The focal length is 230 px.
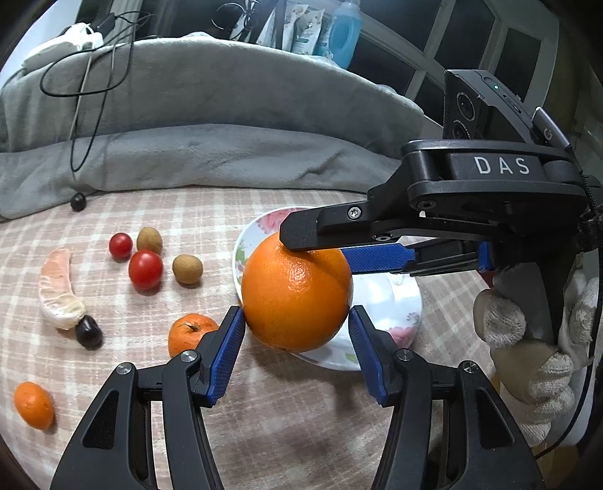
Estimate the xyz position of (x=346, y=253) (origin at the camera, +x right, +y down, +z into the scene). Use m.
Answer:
(0.034, 0.003, 0.155)

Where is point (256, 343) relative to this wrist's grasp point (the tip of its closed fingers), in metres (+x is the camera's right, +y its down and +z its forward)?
(-0.031, 0.036, 0.033)

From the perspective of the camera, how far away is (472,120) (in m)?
0.085

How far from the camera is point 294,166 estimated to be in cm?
32.5

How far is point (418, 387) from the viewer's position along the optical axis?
0.187 ft

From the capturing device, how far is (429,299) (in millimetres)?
251

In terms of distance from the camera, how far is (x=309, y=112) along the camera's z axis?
1.025ft

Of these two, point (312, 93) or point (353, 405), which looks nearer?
point (353, 405)

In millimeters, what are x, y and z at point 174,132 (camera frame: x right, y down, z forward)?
(-157, -149, 238)

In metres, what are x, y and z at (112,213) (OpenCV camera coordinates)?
(-0.218, -0.043, 0.206)

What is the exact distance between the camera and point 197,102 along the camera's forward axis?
24.2 cm

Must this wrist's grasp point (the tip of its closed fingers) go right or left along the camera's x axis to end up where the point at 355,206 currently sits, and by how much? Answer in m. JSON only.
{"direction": "right", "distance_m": 0.023}

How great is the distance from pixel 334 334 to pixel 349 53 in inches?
27.75

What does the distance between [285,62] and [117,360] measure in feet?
1.235

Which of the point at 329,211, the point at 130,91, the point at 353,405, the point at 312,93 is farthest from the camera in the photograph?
the point at 312,93

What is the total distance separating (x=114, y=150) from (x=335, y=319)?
0.303 metres

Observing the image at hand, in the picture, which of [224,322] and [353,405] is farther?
[353,405]

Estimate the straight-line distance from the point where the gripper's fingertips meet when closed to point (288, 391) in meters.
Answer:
0.067

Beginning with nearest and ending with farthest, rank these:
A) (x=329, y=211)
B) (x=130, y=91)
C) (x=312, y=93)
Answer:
(x=329, y=211)
(x=130, y=91)
(x=312, y=93)

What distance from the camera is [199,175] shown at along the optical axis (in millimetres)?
267

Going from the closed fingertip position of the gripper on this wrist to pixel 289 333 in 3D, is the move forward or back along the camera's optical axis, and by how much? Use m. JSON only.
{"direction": "back", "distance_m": 0.024}

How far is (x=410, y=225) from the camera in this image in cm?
7.3

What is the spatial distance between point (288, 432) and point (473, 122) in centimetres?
22.1

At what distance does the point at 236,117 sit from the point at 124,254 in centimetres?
23.4

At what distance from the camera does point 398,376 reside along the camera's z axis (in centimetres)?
6.8

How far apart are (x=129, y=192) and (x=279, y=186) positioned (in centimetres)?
21.2

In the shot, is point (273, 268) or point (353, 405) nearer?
point (273, 268)
